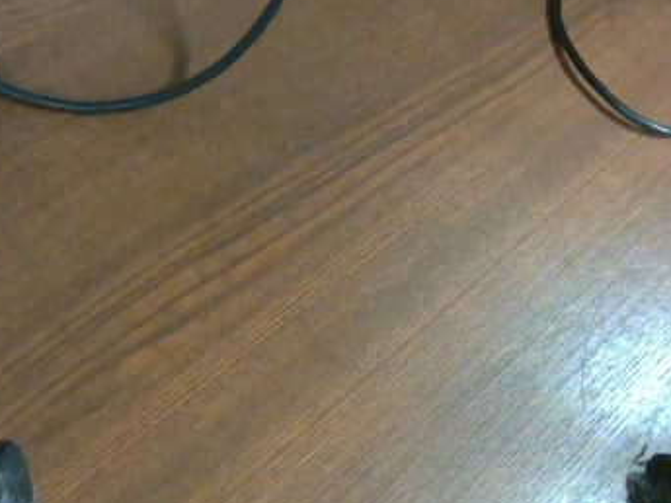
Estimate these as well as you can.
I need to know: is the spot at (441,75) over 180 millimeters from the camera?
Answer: yes
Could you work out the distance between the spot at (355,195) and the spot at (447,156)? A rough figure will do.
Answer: I'd say 62 millimeters.
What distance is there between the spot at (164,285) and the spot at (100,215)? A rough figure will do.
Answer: 44 millimeters or so.
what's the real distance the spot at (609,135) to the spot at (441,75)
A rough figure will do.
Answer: Roughly 113 millimeters in a straight line.
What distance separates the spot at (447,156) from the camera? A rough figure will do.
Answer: That's 353 millimeters.
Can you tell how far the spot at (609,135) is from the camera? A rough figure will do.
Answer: Looks like 389 millimeters.
